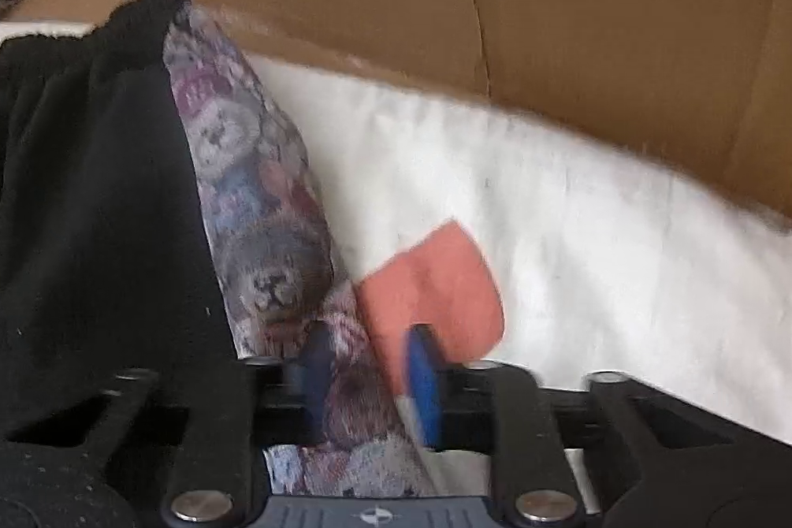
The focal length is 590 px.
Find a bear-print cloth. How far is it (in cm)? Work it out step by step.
Pixel: (287, 287)
Edges: (220, 284), (331, 242)
Size in pixels = sqrt((331 - 220)^2 + (284 - 242)^2) = 119 px
Physical size: about 3.7 cm
Depth = focal length * physical size / size in pixels = 590 * 3.7 / 119 = 18.3 cm
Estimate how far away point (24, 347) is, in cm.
16.9
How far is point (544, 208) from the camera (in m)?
0.195
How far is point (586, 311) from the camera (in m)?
0.166
